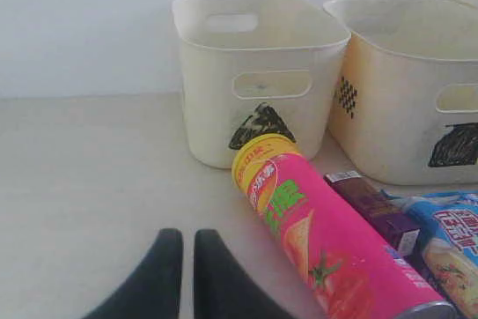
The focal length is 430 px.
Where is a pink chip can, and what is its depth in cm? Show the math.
Location: (337, 255)
Edges: (301, 275), (362, 217)
Size in pixels = √((362 - 301)² + (275 - 217)²) = 84 px
Physical size ≈ 6.2 cm
Depth = focal length · physical size / size in pixels = 430 · 6.2 / 84 = 31.7 cm
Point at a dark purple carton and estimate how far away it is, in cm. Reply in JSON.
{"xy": [377, 215], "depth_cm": 33.1}
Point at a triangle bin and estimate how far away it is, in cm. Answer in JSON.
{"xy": [253, 82], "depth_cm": 47.0}
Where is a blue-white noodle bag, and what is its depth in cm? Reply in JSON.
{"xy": [452, 258], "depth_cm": 30.3}
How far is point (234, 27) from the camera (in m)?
0.65
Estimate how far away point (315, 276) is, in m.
0.31
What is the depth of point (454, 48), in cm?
58.2
